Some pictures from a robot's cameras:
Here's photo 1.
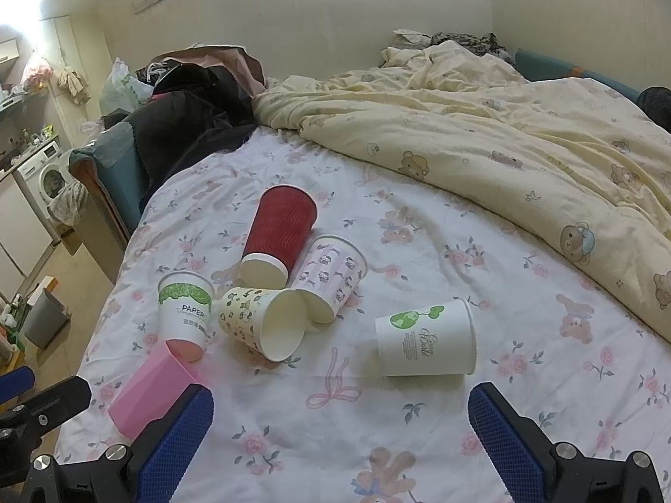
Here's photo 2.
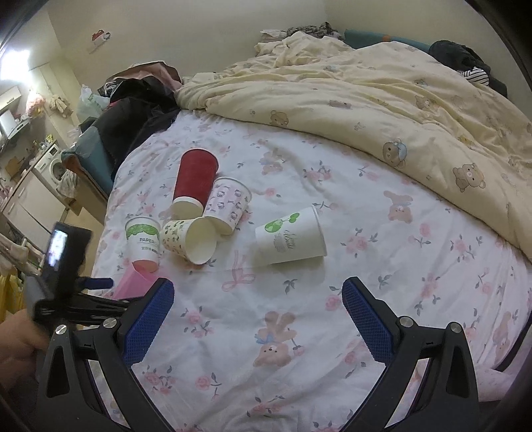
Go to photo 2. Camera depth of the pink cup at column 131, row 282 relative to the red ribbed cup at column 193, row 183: closer.
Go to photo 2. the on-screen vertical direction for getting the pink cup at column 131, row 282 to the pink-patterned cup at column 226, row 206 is up
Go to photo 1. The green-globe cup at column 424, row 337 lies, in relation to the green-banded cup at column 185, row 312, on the right side of it in the image.
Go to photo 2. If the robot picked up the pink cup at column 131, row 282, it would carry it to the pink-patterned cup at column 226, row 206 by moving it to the right in the frame.
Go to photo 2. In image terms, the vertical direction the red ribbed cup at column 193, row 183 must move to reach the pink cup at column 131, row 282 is down.
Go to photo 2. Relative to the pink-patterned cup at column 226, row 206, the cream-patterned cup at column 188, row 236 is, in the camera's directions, 5.1 centimeters left, 4.4 centimeters down and 2.8 centimeters back.
